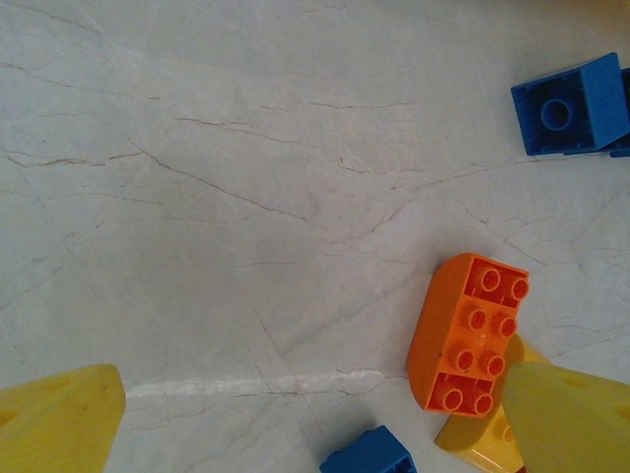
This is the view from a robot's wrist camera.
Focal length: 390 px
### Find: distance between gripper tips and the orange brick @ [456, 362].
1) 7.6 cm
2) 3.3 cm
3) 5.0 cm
1) 7.6 cm

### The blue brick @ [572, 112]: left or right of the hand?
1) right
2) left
1) right

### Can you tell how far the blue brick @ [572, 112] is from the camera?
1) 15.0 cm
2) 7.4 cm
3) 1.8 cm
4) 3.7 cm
1) 15.0 cm

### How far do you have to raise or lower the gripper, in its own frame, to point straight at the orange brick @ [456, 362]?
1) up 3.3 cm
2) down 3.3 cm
2) down 3.3 cm

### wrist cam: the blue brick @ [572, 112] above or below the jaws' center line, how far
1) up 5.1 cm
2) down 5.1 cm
1) up 5.1 cm

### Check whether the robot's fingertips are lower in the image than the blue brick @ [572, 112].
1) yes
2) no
1) yes

